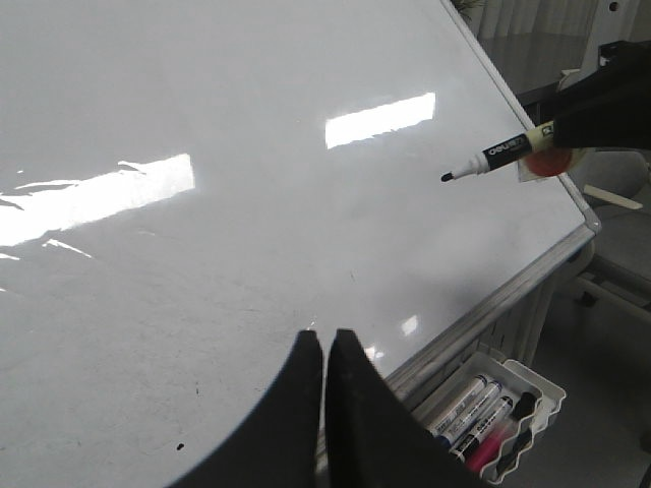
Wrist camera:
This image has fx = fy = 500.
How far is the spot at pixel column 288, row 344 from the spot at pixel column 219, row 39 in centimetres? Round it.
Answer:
approx. 24 cm
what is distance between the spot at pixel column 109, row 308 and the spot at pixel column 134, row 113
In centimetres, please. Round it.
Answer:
approx. 13 cm
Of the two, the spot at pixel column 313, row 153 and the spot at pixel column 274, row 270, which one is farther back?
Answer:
the spot at pixel column 313, row 153
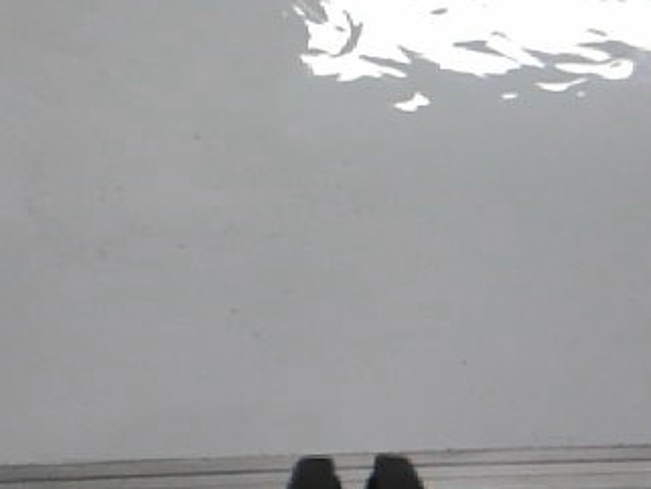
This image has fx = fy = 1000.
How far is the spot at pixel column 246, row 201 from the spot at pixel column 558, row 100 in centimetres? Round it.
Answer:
approx. 6 cm
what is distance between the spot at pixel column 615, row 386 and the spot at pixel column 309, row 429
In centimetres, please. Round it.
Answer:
approx. 6 cm
